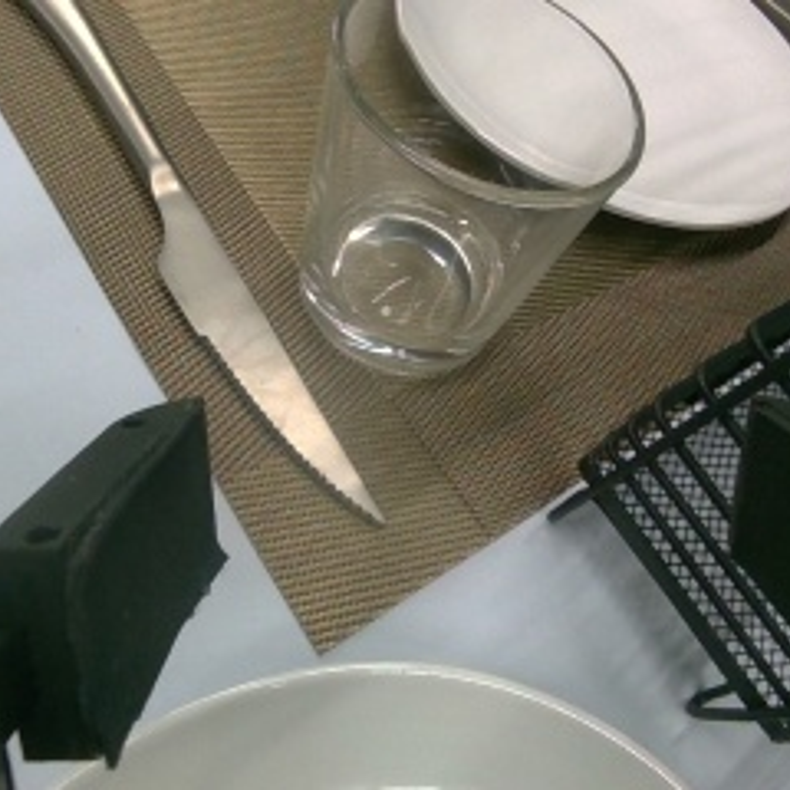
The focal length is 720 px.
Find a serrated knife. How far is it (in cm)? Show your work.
Pixel: (235, 311)
Edges: (165, 285), (221, 251)
Apparent size = √((221 − 165)² + (285 − 251)²) = 66 px
Real size ≈ 2.0 cm
Depth = focal length × real size ÷ apparent size = 720 × 2.0 ÷ 66 = 21.8 cm
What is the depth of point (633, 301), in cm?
25.5
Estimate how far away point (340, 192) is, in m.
0.163
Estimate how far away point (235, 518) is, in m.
0.183
